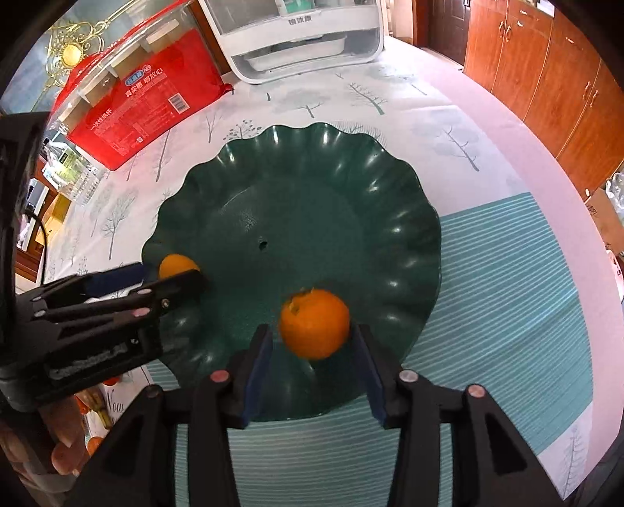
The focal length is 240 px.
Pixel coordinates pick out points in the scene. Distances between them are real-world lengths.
point x=189, y=411 distance from point x=293, y=283: 4 in.
point x=293, y=283 depth (from camera): 6 in.
point x=153, y=289 depth estimate: 4 in.
distance between point x=142, y=263 and point x=250, y=300: 4 in.
camera range to point x=234, y=311: 6 in.
depth at point x=405, y=308: 5 in.
